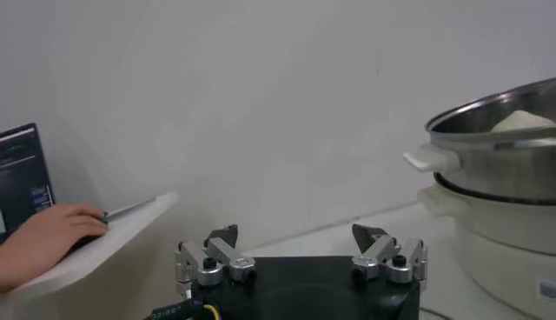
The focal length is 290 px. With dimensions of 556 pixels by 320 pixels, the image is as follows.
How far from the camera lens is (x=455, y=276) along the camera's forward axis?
414 mm

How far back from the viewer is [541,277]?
0.938ft

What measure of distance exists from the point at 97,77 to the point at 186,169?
301mm

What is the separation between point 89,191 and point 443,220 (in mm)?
837

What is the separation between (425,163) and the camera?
0.340 m

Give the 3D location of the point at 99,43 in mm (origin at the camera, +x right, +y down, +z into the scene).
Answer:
(-424, -279, 660)

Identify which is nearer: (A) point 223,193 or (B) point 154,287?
(A) point 223,193

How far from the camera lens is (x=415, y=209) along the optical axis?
64.9 centimetres

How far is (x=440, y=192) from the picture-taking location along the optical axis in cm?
37.6

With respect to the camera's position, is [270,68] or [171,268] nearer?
[270,68]

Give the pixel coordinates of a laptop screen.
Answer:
[17,175]

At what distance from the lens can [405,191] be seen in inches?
26.88

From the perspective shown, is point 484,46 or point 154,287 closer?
point 484,46

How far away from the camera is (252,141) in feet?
2.235

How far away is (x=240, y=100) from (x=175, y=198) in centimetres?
26.4

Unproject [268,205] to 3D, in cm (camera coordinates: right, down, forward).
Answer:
(-3.2, 10.6, 71.1)

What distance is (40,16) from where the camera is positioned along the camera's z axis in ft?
2.160

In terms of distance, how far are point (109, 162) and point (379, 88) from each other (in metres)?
0.678
